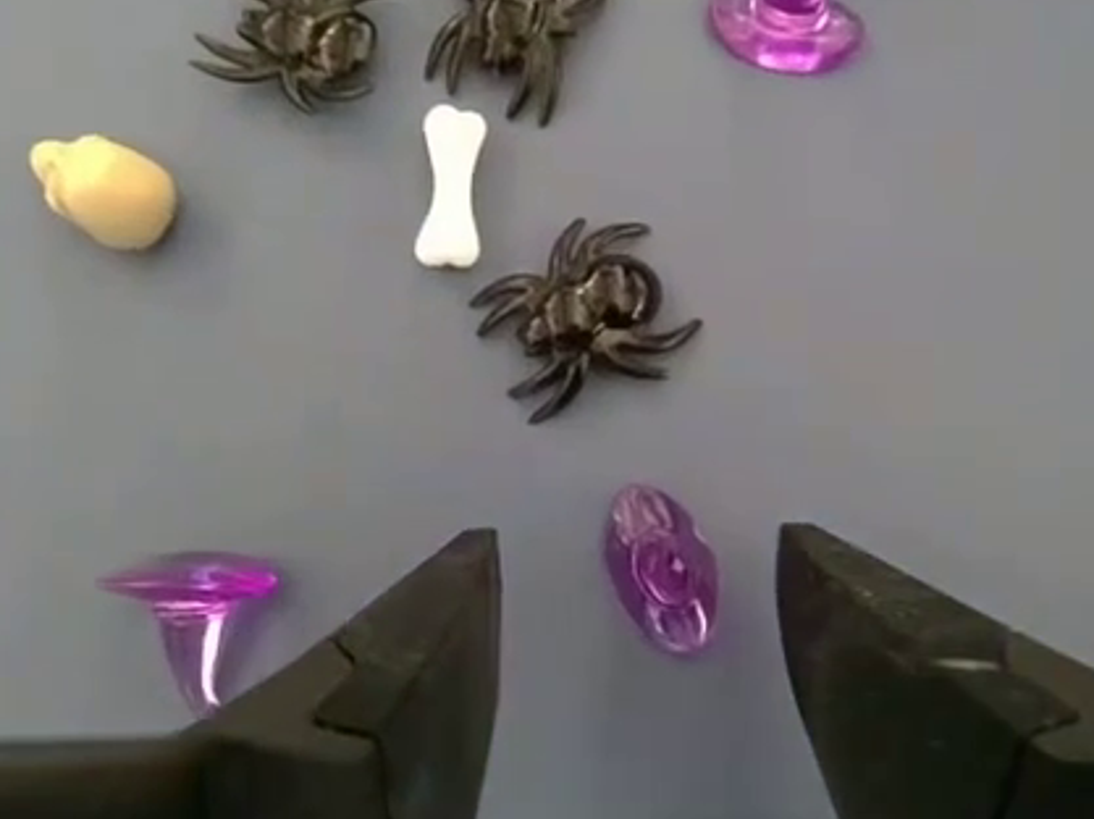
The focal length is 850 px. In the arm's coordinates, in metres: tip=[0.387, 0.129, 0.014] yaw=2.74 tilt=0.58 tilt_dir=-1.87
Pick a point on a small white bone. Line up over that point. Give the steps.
Small white bone: at (455, 129)
Where the gripper would land: (632, 583)
Gap right in the picture ≈ -0.026 m
Gap up in the picture ≈ 0.069 m
Picture right, in the arm's axes = (cos(yaw), sin(yaw)) = (cos(2.74), sin(2.74)) = (-0.920, 0.391)
Picture up, in the arm's axes = (-sin(yaw), cos(yaw)) = (-0.391, -0.920)
Move = gap right × picture right + gap up × picture up = -0.026 × (-0.920, 0.391) + 0.069 × (-0.391, -0.920) = (-0.003, -0.074) m
New position = tip + move = (0.387, 0.129) + (-0.003, -0.074) = (0.384, 0.055) m
Distance to move = √((-0.003)² + (-0.074)²) = 0.074 m
Lined up before the move (within 0.02 m)? 0.074 ≥ 0.02, so no
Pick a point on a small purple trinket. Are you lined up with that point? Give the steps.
Small purple trinket: at (657, 555)
Where the gripper would land: (632, 583)
Gap right in the picture ≈ 0.004 m
Gap up in the picture ≈ 0.004 m
Picture right, in the arm's axes = (cos(yaw), sin(yaw)) = (cos(2.74), sin(2.74)) = (-0.920, 0.391)
Picture up, in the arm's axes = (-sin(yaw), cos(yaw)) = (-0.391, -0.920)
Move = gap right × picture right + gap up × picture up = 0.004 × (-0.920, 0.391) + 0.004 × (-0.391, -0.920) = (-0.005, -0.002) m
New position = tip + move = (0.387, 0.129) + (-0.005, -0.002) = (0.382, 0.127) m
Distance to move = √((-0.005)² + (-0.002)²) = 0.005 m
Lined up (within 0.02 m)? 0.005 < 0.02, so yes
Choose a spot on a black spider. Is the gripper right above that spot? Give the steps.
Black spider: at (583, 308)
Where the gripper would land: (632, 583)
Gap right in the picture ≈ -0.006 m
Gap up in the picture ≈ 0.041 m
Picture right, in the arm's axes = (cos(yaw), sin(yaw)) = (cos(2.74), sin(2.74)) = (-0.920, 0.391)
Picture up, in the arm's axes = (-sin(yaw), cos(yaw)) = (-0.391, -0.920)
Move = gap right × picture right + gap up × picture up = -0.006 × (-0.920, 0.391) + 0.041 × (-0.391, -0.920) = (-0.011, -0.040) m
New position = tip + move = (0.387, 0.129) + (-0.011, -0.040) = (0.376, 0.089) m
Distance to move = √((-0.011)² + (-0.040)²) = 0.041 m
Lined up (within 0.02 m)? 0.041 ≥ 0.02, so no
